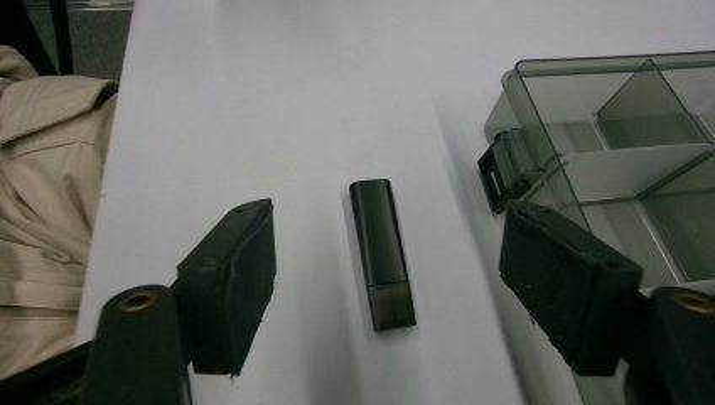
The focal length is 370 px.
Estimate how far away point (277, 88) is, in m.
0.191
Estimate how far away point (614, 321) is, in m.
0.067
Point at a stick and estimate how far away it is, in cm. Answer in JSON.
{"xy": [381, 252], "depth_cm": 14.4}
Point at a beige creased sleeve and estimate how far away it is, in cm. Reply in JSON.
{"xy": [43, 220], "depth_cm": 21.9}
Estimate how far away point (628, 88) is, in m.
0.168
